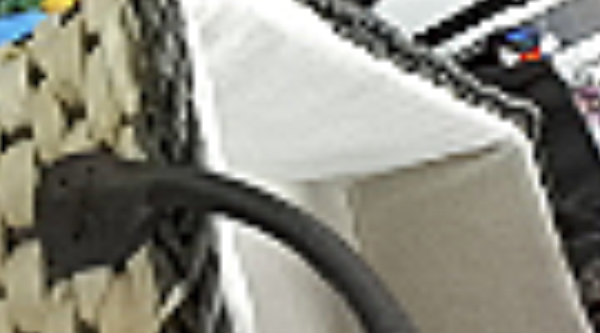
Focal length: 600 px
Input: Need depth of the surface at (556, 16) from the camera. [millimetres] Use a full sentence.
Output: Seen from the camera, the surface at (556, 16) lies at a depth of 1946 millimetres.
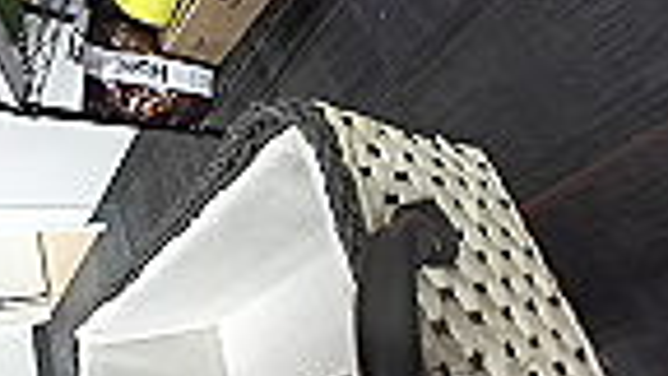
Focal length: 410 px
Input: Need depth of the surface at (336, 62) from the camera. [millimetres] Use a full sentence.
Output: Seen from the camera, the surface at (336, 62) lies at a depth of 989 millimetres.
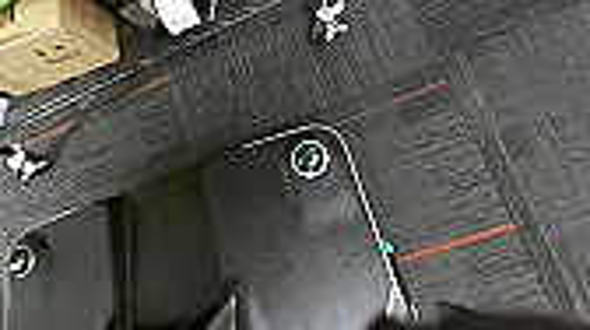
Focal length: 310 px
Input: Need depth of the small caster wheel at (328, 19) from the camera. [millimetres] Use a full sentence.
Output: Seen from the camera, the small caster wheel at (328, 19) lies at a depth of 667 millimetres.
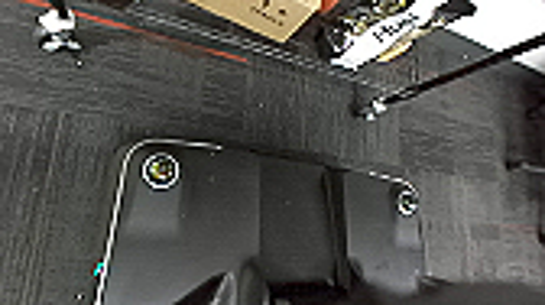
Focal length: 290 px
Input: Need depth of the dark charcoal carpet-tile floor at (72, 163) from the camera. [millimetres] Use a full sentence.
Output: Seen from the camera, the dark charcoal carpet-tile floor at (72, 163) lies at a depth of 642 millimetres.
